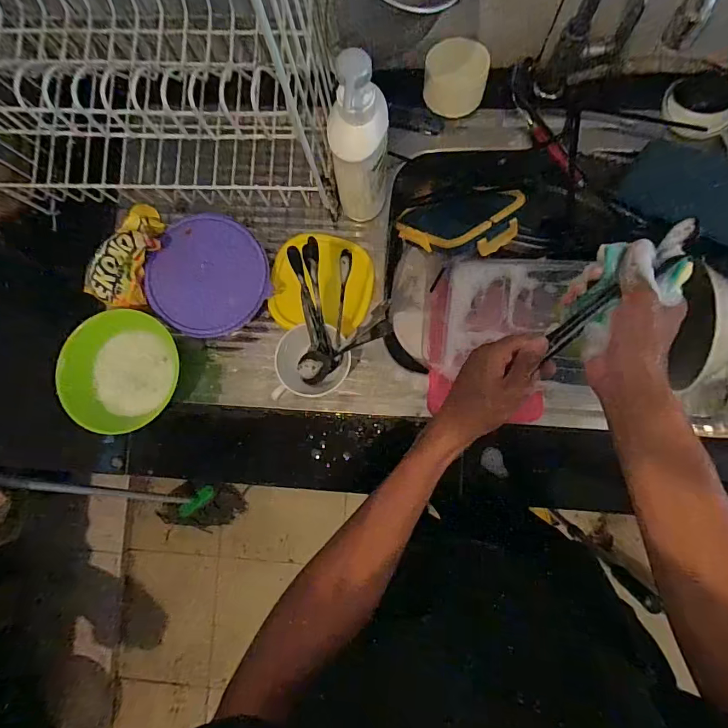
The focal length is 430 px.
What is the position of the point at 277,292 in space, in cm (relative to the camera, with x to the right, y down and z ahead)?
(-11.6, -9.6, 56.9)

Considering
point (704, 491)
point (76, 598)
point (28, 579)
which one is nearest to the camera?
point (704, 491)

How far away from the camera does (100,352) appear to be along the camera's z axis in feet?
1.736

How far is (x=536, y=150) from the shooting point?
22.61 inches

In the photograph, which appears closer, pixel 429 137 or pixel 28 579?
pixel 429 137

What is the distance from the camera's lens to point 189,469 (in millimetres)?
577

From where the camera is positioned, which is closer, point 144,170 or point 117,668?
point 144,170

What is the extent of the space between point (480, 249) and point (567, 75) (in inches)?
10.85

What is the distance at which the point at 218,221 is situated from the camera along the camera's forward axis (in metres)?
0.538

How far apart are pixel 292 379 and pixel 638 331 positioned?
0.375 m

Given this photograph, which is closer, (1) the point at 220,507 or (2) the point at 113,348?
(2) the point at 113,348

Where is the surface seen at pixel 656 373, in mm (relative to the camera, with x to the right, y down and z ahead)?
(230, 7, 335)

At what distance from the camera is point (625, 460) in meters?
0.343

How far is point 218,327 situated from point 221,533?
41.59 inches

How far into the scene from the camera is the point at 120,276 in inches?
21.62

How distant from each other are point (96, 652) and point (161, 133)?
151.5 centimetres

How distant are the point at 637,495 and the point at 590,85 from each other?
53.8 cm

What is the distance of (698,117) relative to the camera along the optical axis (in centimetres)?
54.5

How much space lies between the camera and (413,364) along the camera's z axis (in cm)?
66.2

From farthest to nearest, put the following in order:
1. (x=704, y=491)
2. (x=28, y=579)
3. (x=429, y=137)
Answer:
(x=28, y=579)
(x=429, y=137)
(x=704, y=491)

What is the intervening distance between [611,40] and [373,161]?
1.124 ft

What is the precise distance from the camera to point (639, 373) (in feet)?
1.120

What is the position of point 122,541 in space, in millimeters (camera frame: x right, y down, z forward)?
(-745, 546, 1311)
